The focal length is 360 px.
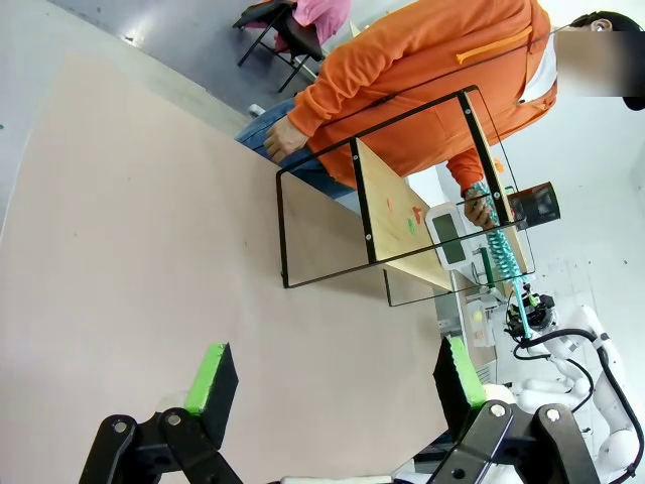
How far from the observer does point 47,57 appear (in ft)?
3.087

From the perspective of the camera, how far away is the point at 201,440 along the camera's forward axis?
0.087 metres

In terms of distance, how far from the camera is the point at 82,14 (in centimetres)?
109.4

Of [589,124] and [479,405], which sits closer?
[479,405]

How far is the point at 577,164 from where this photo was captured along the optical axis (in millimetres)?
2959

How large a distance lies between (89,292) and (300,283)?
0.326 m

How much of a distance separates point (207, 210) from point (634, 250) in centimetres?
421.7

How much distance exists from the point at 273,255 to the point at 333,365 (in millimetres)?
218

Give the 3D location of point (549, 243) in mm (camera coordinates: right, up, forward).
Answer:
(2448, 190, 3546)

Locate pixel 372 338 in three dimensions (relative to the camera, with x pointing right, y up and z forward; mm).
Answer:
(92, -168, 771)

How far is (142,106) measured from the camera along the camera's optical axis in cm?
41.1

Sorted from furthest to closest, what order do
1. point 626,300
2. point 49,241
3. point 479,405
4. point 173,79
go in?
1. point 626,300
2. point 173,79
3. point 49,241
4. point 479,405

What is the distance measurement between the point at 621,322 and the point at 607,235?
95.0 cm

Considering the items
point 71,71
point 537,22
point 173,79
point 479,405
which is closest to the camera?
point 479,405

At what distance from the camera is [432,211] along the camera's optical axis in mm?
719

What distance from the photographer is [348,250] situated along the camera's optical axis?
78.6 centimetres

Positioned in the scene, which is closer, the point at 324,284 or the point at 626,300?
the point at 324,284

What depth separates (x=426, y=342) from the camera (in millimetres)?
1065

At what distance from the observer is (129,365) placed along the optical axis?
0.314m

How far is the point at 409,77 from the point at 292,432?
0.624 m

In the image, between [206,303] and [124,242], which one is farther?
[206,303]

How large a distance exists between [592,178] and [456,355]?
13.700 feet

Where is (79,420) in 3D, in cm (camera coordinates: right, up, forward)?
(-22.4, -14.3, 24.9)
